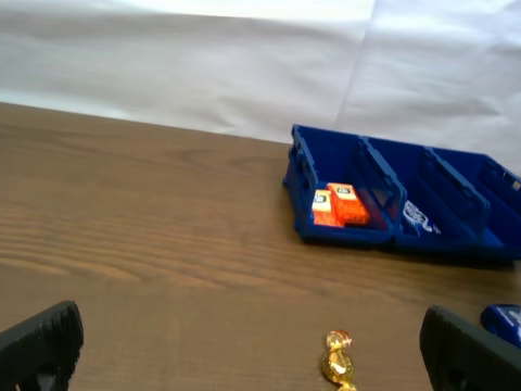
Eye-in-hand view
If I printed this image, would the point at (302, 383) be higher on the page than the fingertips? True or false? false
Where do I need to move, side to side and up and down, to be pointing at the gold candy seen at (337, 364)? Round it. 6 cm to the right, 15 cm down
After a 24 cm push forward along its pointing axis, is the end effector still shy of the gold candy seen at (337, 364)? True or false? false
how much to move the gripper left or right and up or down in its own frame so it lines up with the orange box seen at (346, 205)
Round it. 10 cm to the right, 12 cm down
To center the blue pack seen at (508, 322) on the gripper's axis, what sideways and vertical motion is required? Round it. 23 cm to the right, 17 cm down
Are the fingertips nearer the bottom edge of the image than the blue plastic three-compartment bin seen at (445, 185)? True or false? true
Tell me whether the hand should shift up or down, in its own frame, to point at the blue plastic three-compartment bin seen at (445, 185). down
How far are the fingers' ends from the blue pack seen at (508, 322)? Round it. roughly 33 cm
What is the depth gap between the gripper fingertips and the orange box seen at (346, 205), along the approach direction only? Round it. roughly 29 cm
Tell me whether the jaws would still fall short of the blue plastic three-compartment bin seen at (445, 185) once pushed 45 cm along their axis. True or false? false
